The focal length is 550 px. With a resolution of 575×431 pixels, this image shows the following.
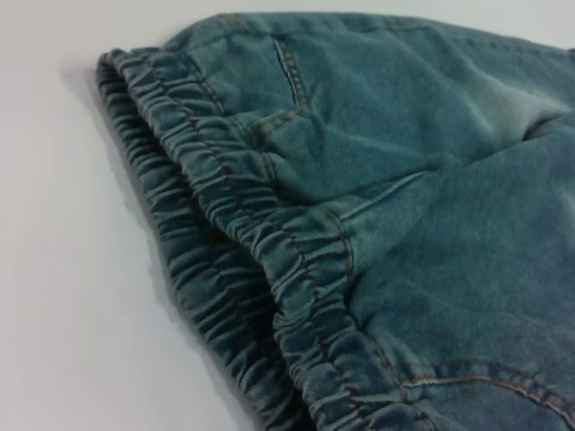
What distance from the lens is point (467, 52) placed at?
452 millimetres

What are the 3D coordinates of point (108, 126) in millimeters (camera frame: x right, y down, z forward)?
(-79, -42, 251)

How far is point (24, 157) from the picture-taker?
22.5 centimetres

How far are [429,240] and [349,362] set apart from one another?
0.095 metres

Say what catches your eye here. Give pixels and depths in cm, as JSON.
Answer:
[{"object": "waist", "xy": [269, 242], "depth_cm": 22.3}]

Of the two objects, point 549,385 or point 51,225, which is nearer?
point 51,225

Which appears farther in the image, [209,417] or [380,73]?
[380,73]

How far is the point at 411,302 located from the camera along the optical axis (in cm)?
26.2

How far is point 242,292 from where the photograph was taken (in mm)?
225

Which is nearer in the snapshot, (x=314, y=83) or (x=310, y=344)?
(x=310, y=344)

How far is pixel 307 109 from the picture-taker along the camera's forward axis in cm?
30.8

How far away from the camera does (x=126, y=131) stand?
9.75 inches

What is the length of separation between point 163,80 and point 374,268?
133 millimetres

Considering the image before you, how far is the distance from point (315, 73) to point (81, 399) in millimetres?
228

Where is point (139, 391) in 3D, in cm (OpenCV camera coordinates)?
(-4.9, 6.1, 19.2)

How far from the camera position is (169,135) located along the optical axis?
23.9 centimetres

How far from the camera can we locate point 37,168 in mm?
224

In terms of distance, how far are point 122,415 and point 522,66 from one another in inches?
17.55
